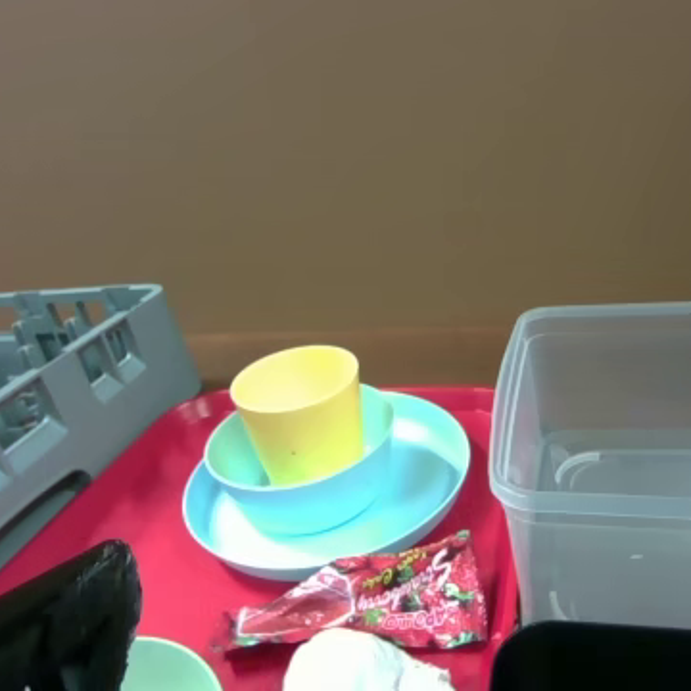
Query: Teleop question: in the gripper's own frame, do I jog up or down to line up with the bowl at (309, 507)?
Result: Down.
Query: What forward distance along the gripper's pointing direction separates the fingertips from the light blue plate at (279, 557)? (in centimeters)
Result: 19.5 centimeters.
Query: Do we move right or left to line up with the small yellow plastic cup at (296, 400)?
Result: Left.
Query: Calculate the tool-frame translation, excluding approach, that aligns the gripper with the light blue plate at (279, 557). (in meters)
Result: 0.090 meters left and 0.182 meters down.
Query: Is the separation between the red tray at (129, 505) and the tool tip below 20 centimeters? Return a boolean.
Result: False
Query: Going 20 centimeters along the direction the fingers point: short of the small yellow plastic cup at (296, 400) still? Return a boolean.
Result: True
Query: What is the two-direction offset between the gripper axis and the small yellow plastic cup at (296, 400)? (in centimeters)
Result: 8.2 centimeters left and 10.5 centimeters down.
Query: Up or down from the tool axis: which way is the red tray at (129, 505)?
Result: Down.
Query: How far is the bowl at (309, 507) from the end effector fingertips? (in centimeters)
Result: 26.7 centimeters.
